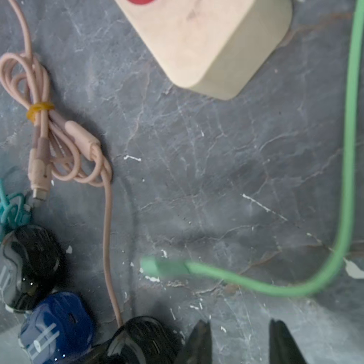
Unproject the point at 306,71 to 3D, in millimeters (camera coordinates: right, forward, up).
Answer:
(48, 87, 40)

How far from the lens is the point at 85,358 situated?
153 millimetres

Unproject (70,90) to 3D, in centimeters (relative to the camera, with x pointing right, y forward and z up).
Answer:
(-7.2, 19.2, 5.8)

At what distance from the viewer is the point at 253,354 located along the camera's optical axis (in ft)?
0.403

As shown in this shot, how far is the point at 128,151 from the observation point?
0.535 ft

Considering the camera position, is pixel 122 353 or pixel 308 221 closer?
pixel 308 221

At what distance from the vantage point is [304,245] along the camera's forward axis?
9.6 centimetres

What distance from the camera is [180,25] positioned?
3.49 inches

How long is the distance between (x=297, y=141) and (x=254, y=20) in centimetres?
4.3

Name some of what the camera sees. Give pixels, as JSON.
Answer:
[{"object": "green cable", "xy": [348, 165]}]

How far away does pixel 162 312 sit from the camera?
0.167 meters

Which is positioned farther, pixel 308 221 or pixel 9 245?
pixel 9 245

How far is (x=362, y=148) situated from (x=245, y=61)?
5.3cm

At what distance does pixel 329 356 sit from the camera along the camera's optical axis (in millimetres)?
95

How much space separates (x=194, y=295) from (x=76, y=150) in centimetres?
11.3

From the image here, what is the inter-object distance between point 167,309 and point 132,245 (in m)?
0.046

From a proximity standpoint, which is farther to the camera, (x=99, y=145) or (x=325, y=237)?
(x=99, y=145)

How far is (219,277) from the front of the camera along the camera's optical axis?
0.131 metres
